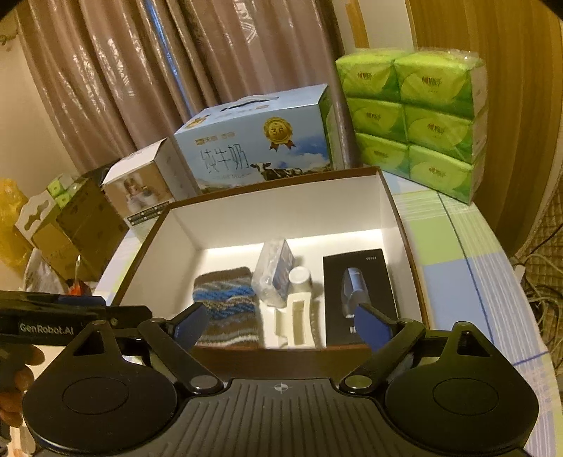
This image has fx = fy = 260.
The small white-capped bottle at (300, 279) vs pixel (189, 243): is the first one farther from the camera? Return JSON.
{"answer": false}
I need to know: is the striped knitted pouch at (225, 302) over 20 centimetres from the camera? Return JSON.
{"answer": true}
in the picture how much farther away the green tissue pack at (415, 116) is than the black product box at (355, 292)
Measure in centimetres. Return JSON.
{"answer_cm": 7.4}
Can you tell how far the checked tablecloth at (467, 263) is from the camera in centimetres? Return JSON.
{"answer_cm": 31.4}
What's the distance from my viewpoint to pixel (438, 284) in centimetres? Return JSON.
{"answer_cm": 30.9}
From the viewpoint of this shot, is the blue milk carton at (257, 148) under 18 centimetres away? Return JSON.
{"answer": false}
Which has more distance from the camera: the small white carton at (140, 186) or pixel (378, 184)? Return JSON.
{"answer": "small white carton at (140, 186)"}
What's the depth of pixel (398, 356) in this frame in centimetres? Return JSON.
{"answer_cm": 6.7}
